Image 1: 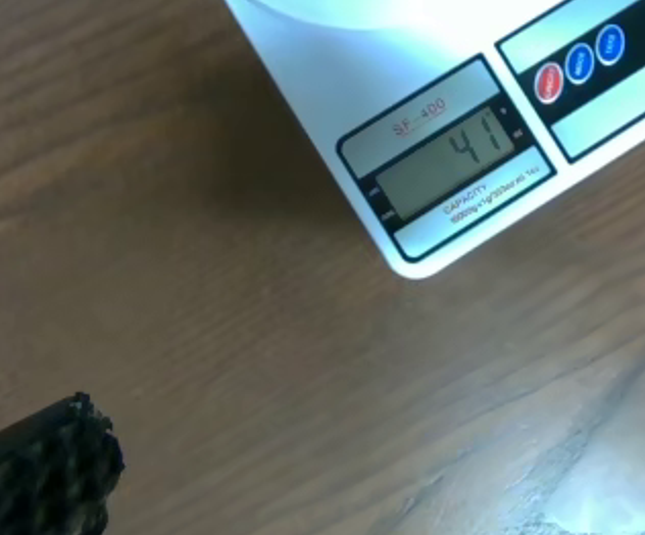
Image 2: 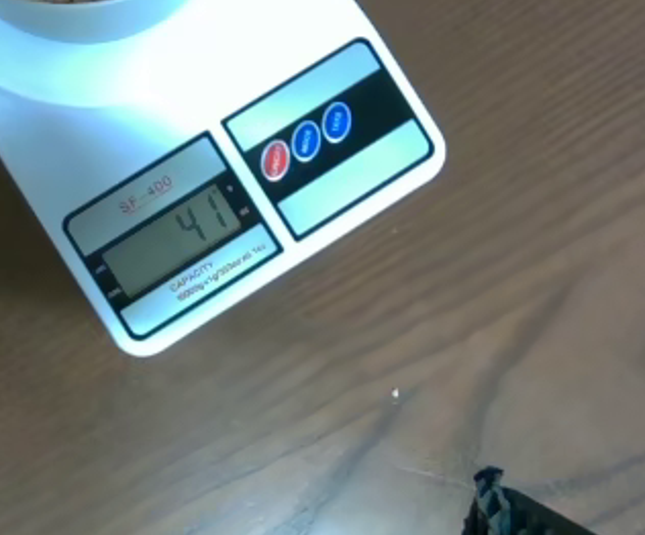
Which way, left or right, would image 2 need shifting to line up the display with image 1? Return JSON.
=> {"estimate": "right"}
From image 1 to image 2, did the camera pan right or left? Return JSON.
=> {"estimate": "right"}
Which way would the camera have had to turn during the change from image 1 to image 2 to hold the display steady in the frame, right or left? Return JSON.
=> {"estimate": "left"}
